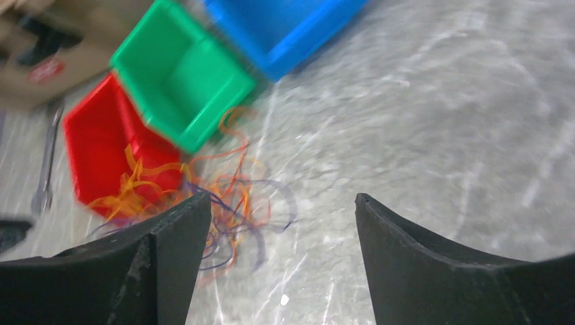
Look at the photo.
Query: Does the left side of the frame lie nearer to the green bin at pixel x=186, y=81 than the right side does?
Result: yes
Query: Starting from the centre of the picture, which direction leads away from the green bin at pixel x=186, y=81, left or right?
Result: right
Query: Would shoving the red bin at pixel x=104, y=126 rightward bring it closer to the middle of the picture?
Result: yes
